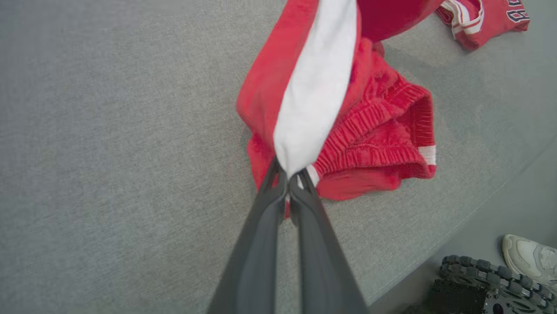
Is the point at (59, 252) set back farther from the camera than the point at (381, 260)? Yes or no? no
Is the point at (403, 241) set back farther from the camera than the point at (444, 28)? Yes or no? no
Is the point at (105, 178) set back farther from the camera than the point at (431, 198)? Yes or no? no
What's the z-distance of the point at (86, 110) from the camera? Round it. Tell me briefly. 0.18 m.
